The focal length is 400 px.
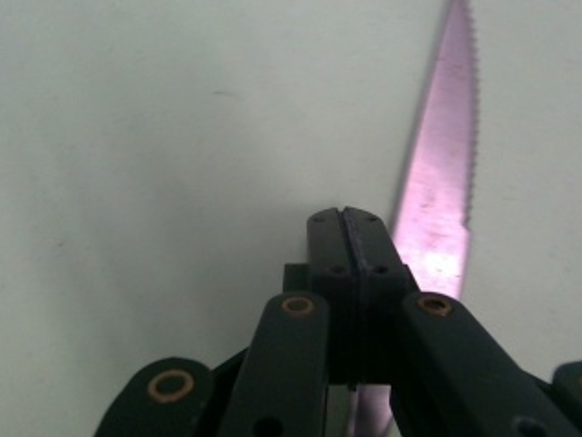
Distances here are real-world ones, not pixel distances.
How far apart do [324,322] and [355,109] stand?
69 millimetres

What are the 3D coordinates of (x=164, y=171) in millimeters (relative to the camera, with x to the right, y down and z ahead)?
(-37, -14, 119)

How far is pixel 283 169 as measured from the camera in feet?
0.376

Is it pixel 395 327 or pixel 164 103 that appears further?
pixel 164 103

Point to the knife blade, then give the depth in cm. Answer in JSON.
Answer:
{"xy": [439, 191], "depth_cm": 10.9}

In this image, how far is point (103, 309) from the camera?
0.118 meters

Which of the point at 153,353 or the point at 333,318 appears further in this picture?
the point at 153,353

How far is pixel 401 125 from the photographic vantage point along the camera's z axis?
0.366 ft

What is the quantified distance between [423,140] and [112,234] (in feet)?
0.307

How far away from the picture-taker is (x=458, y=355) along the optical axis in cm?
5.7

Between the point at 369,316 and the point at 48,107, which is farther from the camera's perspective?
the point at 48,107

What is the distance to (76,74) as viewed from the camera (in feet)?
0.410

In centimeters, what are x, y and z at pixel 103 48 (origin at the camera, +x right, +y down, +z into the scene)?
(-5.8, -5.3, 12.5)

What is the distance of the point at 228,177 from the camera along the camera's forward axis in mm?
116

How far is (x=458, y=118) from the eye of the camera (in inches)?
4.33

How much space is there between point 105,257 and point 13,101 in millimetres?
58

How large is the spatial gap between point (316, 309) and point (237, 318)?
0.049m

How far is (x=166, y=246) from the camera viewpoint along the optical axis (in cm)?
11.7
